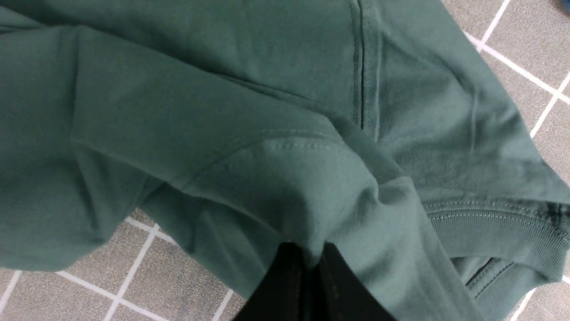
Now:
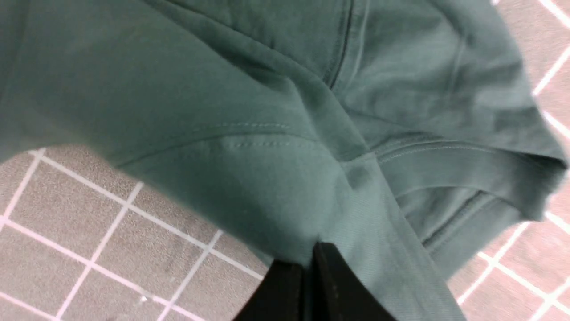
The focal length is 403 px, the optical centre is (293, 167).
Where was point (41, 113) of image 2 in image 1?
[23, 217]
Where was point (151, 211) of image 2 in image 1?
[141, 305]
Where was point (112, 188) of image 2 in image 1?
[100, 284]
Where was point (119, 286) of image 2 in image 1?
out of view
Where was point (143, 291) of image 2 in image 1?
out of view
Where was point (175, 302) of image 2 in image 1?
out of view
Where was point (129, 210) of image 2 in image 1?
[118, 305]
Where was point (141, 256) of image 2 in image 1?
out of view
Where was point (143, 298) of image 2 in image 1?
out of view
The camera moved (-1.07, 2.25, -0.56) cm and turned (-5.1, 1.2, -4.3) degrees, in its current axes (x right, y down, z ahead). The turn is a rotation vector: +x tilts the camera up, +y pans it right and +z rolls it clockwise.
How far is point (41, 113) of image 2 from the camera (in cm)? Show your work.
In image 1: (23, 217)
Lens distortion: small
With the camera's turn undone = (23, 217) rotated by (5.1, -1.2, 4.3) degrees = (10, 161)
Parallax in y = 161 - 113 = 48 px
Pixels from centre = 161 - 167 = -6 px
Depth = (focal length * move down - pixels from centre * move ahead) / parallax = (403 * 2.25 - (-6) * (-0.56)) / 48 = (906.75 - 3.36) / 48 = 903.39 / 48 = 18.8 cm
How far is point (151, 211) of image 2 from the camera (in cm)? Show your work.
In image 1: (141, 305)
Lens distortion: small
With the camera's turn undone = (141, 305) rotated by (5.1, -1.2, 4.3) degrees = (127, 255)
Parallax in y = 255 - 211 = 44 px
Pixels from centre = 255 - 167 = 88 px
Depth = (focal length * move down - pixels from centre * move ahead) / parallax = (403 * 2.25 - 88 * (-0.56)) / 44 = (906.75 - (-49.28)) / 44 = 956.03 / 44 = 21.7 cm
